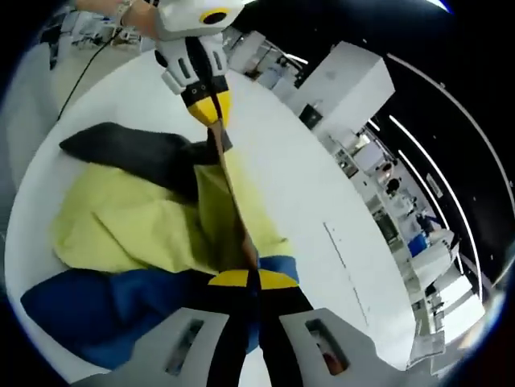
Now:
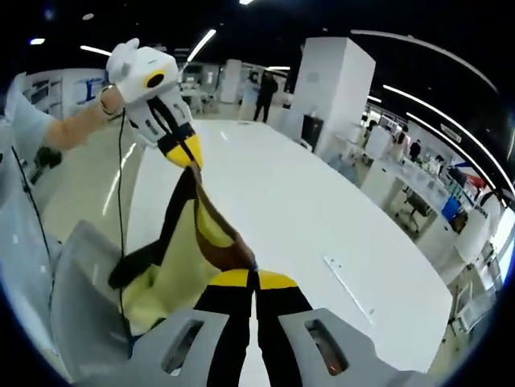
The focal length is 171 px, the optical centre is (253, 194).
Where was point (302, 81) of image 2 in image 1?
[319, 74]
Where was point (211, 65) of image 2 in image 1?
[234, 31]
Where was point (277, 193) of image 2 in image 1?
[276, 138]
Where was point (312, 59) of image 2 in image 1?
[338, 59]
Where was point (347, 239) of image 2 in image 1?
[344, 216]
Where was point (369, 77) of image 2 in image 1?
[382, 100]
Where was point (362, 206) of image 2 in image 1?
[353, 196]
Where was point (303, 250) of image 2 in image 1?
[303, 203]
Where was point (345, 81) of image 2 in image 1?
[359, 92]
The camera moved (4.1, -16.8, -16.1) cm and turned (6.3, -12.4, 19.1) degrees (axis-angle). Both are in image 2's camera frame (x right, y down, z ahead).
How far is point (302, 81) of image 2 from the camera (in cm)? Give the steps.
In image 1: (319, 74)
Lens distortion: too large to triangulate
Estimated depth ≈ 266.0 cm
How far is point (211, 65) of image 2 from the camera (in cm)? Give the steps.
In image 1: (234, 31)
Lens distortion: too large to triangulate
Estimated depth ≈ 501.0 cm
